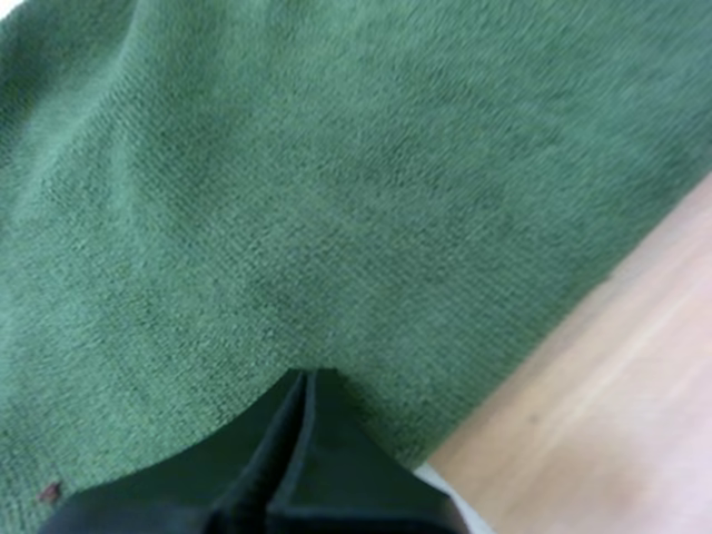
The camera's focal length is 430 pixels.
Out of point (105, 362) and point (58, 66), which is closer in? point (105, 362)
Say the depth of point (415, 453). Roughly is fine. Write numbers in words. one hundred one millimetres
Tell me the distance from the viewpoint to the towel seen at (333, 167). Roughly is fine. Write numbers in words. one hundred eighteen millimetres
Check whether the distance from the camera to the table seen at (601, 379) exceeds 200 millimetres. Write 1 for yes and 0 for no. 0
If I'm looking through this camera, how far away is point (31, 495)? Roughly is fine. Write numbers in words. one hundred twenty-three millimetres
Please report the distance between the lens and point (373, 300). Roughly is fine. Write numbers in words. one hundred nine millimetres
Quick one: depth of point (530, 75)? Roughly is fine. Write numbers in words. one hundred seven millimetres
